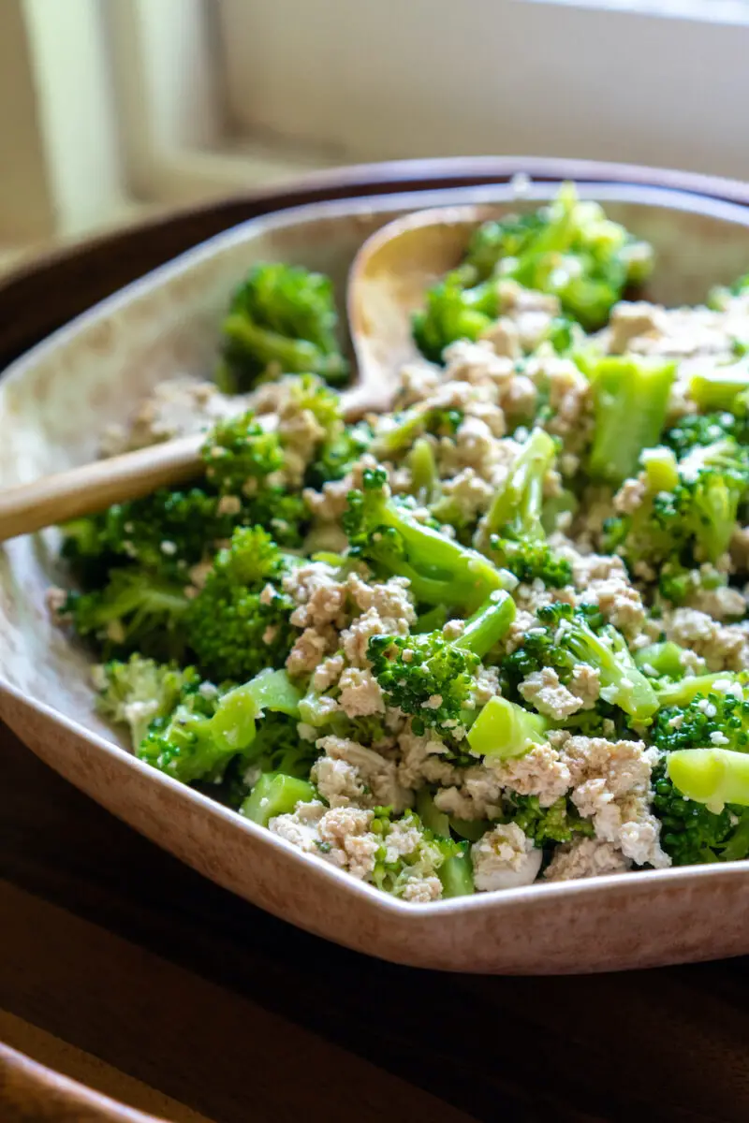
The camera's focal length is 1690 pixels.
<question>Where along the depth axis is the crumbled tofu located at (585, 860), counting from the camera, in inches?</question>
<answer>14.9in</answer>
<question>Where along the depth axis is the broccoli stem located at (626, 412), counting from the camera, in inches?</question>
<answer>17.7in</answer>
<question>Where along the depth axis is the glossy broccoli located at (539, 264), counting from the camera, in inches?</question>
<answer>20.5in</answer>
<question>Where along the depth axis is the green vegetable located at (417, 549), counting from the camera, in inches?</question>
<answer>16.4in</answer>
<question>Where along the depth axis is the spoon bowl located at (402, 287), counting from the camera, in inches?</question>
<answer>21.2in</answer>
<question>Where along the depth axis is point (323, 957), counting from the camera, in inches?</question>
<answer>15.6in</answer>
